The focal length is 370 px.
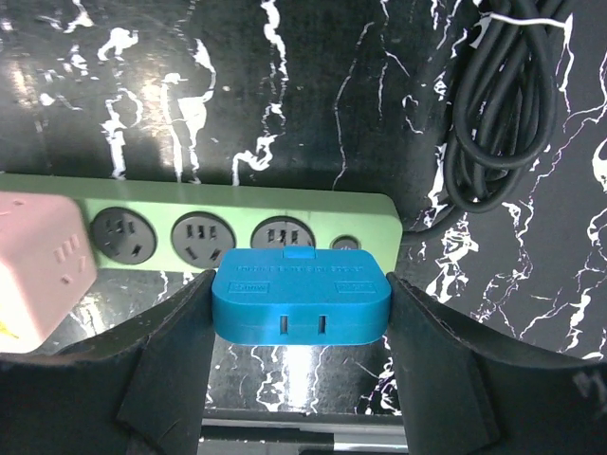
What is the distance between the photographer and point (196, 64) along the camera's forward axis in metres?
0.192

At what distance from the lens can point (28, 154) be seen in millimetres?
215

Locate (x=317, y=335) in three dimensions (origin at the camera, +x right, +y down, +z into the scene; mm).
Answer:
(3, 35, 124)

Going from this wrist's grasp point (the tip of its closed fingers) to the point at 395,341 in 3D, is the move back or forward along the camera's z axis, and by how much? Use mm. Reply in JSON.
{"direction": "back", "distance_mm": 22}

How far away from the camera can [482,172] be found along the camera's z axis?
194 millimetres

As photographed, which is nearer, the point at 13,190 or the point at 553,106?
the point at 553,106

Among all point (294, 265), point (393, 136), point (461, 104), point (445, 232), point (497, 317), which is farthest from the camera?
point (497, 317)

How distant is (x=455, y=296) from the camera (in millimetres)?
264

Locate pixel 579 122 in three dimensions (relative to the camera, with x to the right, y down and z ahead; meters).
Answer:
(0.152, -0.061, 0.205)

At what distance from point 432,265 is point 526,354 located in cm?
18.8

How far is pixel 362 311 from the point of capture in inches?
4.83

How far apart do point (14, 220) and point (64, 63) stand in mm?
88

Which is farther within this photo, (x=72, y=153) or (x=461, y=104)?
(x=72, y=153)

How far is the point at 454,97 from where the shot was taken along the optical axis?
0.653 feet

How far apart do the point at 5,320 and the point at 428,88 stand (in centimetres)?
22.9

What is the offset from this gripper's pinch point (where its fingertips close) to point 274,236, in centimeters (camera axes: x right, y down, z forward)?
(-1.6, -1.7, 5.7)

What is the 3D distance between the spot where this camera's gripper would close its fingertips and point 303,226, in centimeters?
5.9

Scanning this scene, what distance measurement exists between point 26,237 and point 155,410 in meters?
0.121

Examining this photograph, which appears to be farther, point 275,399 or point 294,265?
point 275,399

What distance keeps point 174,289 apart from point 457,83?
22.1cm

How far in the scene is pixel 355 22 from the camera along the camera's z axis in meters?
0.182

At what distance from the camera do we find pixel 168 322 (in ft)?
0.304

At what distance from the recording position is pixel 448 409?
8.1cm

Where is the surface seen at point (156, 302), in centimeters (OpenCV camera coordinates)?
(-10.9, 5.2, 26.7)

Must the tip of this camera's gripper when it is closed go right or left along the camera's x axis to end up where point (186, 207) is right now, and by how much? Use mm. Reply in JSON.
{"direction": "left", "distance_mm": 63}

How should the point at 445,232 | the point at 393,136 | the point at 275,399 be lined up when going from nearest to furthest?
the point at 393,136 < the point at 445,232 < the point at 275,399

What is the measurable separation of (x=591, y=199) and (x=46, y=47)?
1.051 feet
